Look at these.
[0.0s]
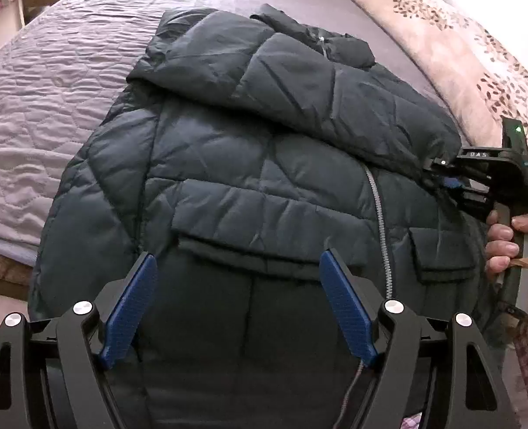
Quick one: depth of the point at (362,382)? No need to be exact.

Looks like 19 centimeters.

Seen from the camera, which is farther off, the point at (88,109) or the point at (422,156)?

That's the point at (422,156).

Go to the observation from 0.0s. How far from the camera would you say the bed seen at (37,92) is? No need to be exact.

The camera is 21 centimeters from the bed seen at (37,92).

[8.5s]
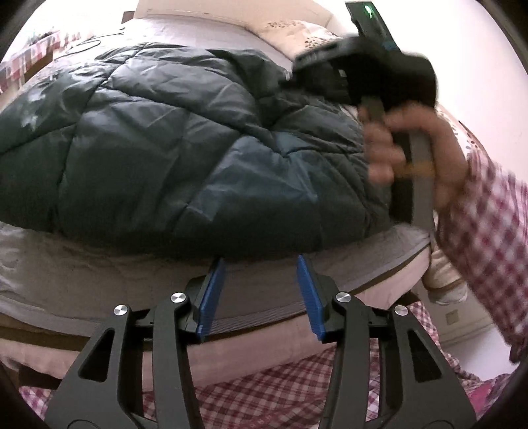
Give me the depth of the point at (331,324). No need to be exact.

Around 7 centimeters.

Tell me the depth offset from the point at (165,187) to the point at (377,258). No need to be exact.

Around 11 centimeters deeper.

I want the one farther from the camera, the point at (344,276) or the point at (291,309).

The point at (344,276) lies farther out.

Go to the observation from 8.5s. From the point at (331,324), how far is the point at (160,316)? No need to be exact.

Best guess: 7 centimeters.

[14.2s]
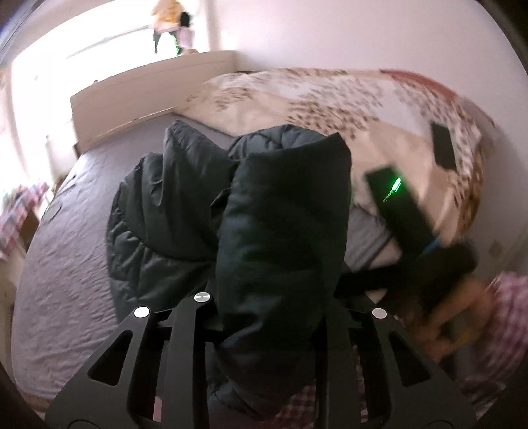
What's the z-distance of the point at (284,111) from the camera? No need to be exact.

The point at (284,111) sits about 75 centimeters away.

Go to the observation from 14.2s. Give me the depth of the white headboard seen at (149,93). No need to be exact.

147 centimeters from the camera.

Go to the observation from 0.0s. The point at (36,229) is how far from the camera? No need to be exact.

About 16 centimeters from the camera.

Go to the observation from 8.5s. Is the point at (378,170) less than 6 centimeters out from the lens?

no

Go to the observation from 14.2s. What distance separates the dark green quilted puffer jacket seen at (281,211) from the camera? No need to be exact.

Its depth is about 8 centimeters.

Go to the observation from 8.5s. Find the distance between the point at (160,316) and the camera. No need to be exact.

That's 6 centimeters.

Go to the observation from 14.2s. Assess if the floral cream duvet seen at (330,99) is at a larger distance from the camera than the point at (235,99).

no

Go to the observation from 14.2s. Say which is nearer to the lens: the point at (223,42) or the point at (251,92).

The closer one is the point at (251,92).

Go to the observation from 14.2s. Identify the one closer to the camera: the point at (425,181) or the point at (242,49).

The nearer one is the point at (425,181).

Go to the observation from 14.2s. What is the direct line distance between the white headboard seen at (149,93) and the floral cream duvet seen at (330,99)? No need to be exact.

Looks like 173 centimeters.

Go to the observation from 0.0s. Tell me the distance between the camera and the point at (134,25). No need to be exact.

I'd estimate 33 centimeters.

